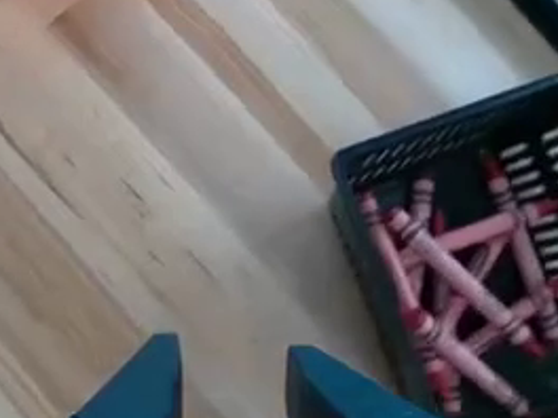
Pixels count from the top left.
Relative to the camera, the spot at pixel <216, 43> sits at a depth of 12.5 in.
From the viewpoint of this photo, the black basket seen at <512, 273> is 13.1 in away.
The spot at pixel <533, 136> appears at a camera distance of 12.5 in.
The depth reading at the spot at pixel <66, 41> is 11.7 in.
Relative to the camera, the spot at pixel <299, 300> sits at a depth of 12.1 in.
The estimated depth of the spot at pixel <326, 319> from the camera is 12.2 in.
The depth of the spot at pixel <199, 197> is 11.9 in.
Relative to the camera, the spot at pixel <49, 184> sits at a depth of 11.2 in.
